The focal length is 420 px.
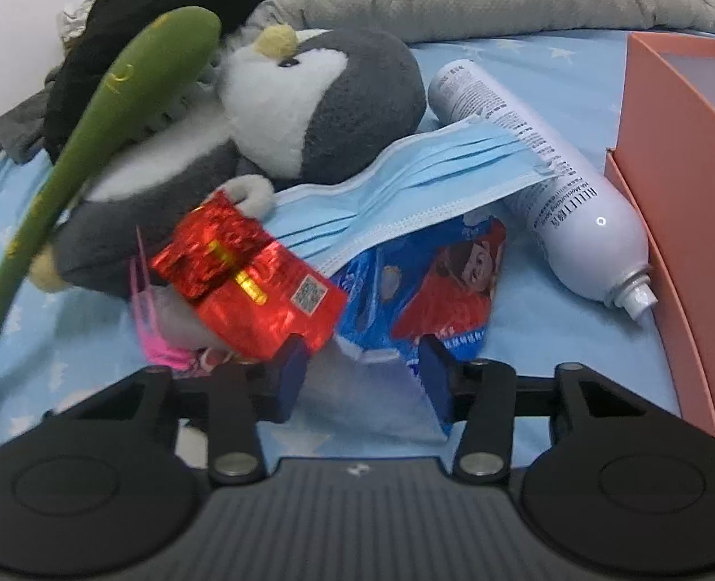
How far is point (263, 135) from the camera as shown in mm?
240

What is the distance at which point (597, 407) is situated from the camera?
7.8 centimetres

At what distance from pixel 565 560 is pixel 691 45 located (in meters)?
0.272

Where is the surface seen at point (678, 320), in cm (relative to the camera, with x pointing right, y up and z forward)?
(15.7, -2.0, 16.2)

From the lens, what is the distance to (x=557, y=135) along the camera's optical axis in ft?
0.727

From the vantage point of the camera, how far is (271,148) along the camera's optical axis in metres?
0.243

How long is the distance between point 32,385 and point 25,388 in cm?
1.2

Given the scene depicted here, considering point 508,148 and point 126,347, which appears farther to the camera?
point 126,347

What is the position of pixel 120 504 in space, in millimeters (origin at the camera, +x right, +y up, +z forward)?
(-32, -31, 46)

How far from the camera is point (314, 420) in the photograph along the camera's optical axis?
207 millimetres

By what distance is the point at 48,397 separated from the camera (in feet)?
0.809

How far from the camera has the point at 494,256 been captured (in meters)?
0.226

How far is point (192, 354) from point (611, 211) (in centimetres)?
22.9

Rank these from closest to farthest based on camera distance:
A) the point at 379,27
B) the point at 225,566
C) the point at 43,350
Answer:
the point at 225,566, the point at 43,350, the point at 379,27

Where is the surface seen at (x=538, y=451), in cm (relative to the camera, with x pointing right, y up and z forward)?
(7.9, -7.3, 16.3)

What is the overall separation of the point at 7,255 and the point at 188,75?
18.4 centimetres

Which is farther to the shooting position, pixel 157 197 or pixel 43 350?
pixel 43 350

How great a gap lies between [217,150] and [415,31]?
0.974 feet

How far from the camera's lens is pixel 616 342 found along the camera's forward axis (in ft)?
0.628

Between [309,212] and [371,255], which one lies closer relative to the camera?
[371,255]

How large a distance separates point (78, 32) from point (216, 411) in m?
1.923

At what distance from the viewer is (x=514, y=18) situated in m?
0.372

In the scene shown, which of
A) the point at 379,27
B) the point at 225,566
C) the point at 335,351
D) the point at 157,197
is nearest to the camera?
the point at 225,566
